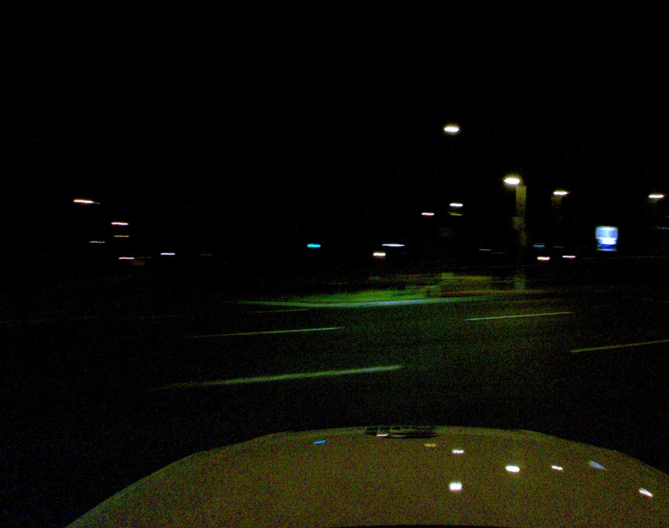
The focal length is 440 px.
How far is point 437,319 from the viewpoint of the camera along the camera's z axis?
375 inches

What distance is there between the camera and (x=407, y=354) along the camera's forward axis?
21.9 feet

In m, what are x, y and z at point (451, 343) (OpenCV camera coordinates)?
(1.97, 1.33, 7.26)

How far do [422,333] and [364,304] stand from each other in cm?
424

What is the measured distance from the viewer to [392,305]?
1196 cm

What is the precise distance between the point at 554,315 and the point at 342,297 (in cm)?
580

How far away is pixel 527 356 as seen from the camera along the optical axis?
20.4ft

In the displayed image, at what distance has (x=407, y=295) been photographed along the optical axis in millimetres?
13092

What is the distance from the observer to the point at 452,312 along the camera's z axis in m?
10.6

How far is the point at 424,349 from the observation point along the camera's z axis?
22.5 feet

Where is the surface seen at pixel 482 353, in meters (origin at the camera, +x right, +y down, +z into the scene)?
(2.24, 1.35, 6.46)

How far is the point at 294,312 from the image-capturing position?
11.3 metres

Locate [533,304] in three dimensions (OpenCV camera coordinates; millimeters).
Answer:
(5535, 1107, 11655)

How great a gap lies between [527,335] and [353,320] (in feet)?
12.2

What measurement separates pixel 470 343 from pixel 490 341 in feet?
1.39

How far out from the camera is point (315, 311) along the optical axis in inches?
452

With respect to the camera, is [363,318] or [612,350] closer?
[612,350]

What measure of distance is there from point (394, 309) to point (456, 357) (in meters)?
4.87

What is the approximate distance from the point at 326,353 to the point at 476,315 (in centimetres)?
477
